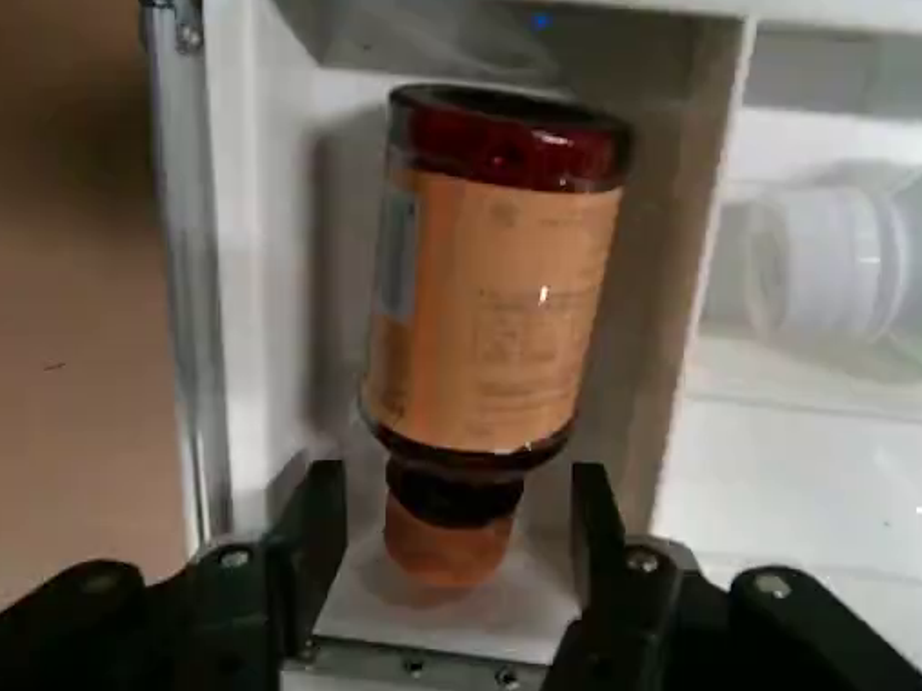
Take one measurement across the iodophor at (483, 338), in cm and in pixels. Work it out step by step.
Actual size ≈ 3.9 cm
Opposite edges: (372, 328), (588, 349)
Size in pixels = √((588 − 372)² + (349 − 328)²) = 217 px
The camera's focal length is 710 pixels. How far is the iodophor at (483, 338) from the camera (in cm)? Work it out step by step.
Distance = focal length × actual size ÷ size in pixels = 710 × 3.9 ÷ 217 = 12.8 cm
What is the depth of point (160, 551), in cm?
29.7
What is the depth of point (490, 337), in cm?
11.9
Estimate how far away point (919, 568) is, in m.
0.176
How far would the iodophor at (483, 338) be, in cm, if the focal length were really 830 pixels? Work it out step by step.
Distance = focal length × actual size ÷ size in pixels = 830 × 3.9 ÷ 217 = 14.9 cm
